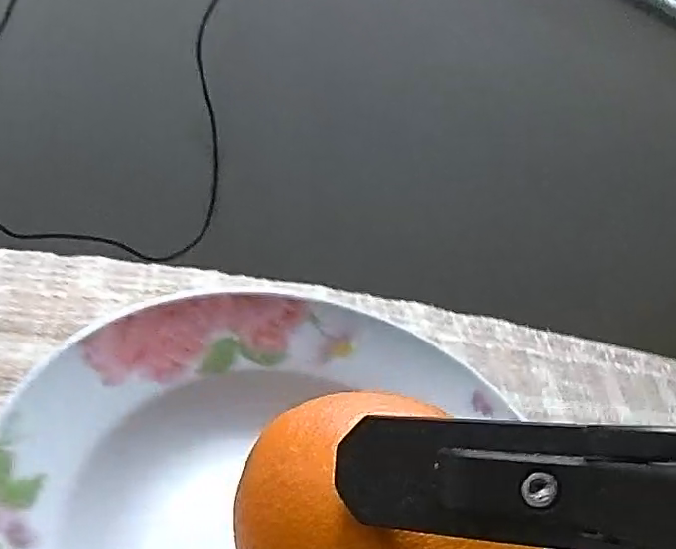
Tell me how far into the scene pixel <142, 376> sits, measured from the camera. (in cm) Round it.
17 centimetres

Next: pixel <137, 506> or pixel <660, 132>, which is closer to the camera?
pixel <137, 506>

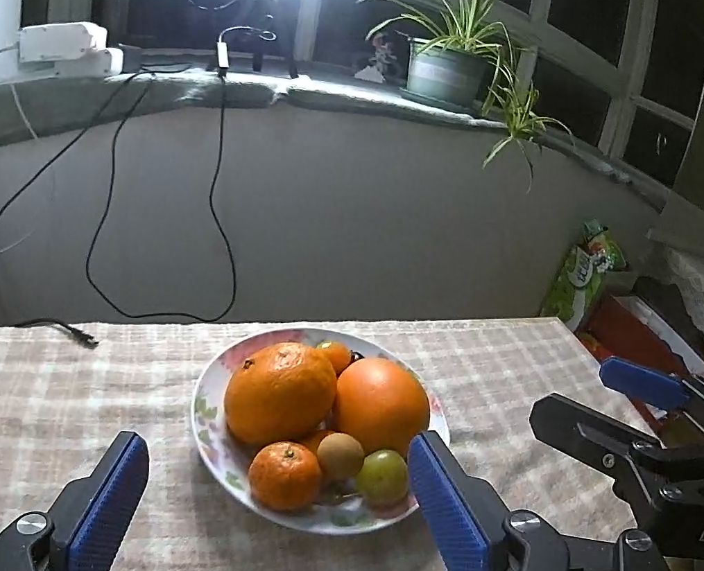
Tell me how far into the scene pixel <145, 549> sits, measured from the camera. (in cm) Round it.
19 centimetres

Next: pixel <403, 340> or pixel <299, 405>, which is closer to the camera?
pixel <299, 405>

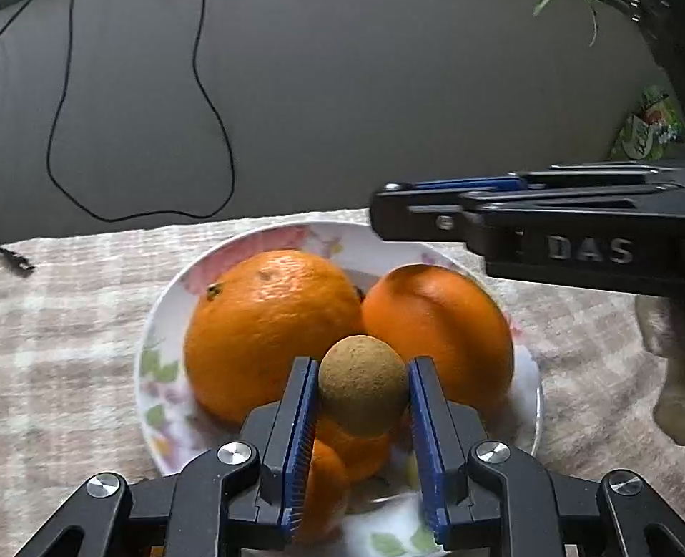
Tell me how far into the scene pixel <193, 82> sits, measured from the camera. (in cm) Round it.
44 centimetres

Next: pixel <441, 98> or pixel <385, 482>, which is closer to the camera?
pixel <385, 482>

